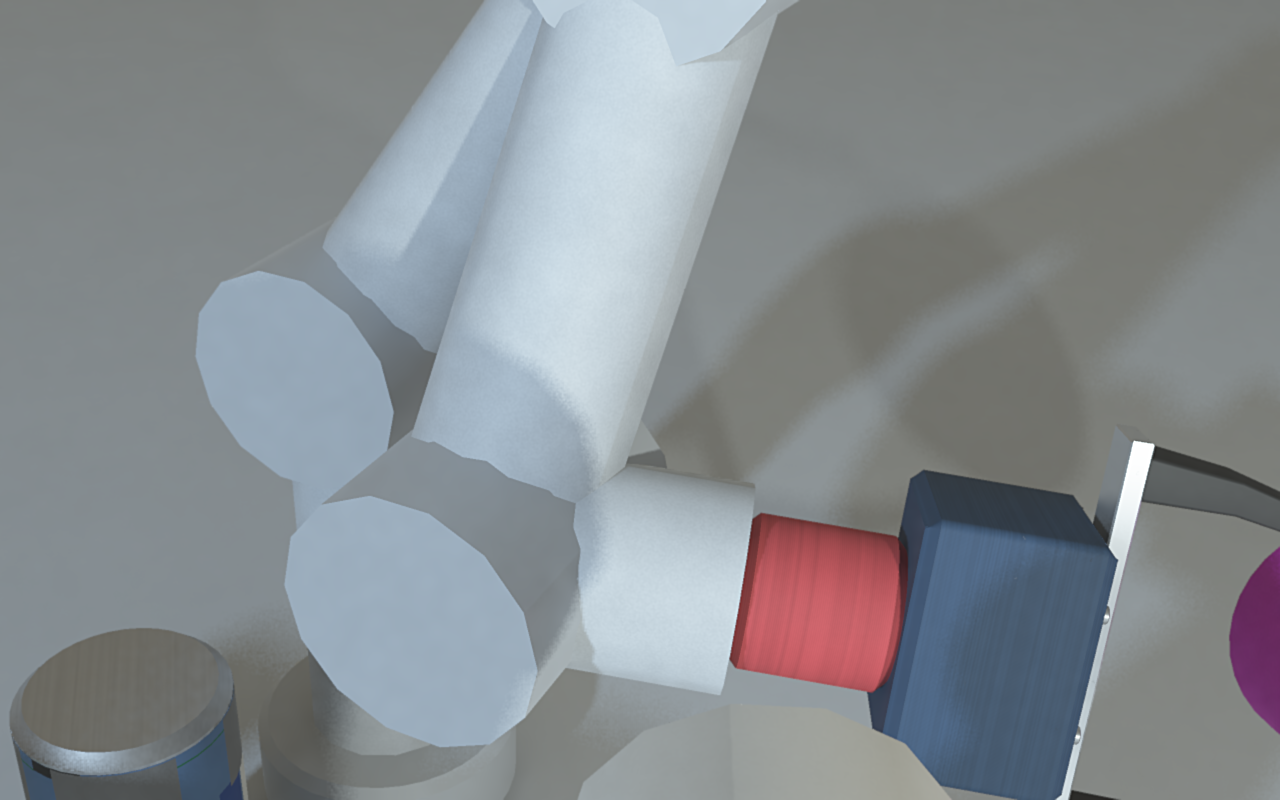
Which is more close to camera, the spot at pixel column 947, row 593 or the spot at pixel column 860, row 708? spot at pixel column 947, row 593
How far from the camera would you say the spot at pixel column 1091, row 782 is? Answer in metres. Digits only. 0.617
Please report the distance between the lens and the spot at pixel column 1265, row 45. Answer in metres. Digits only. 1.579
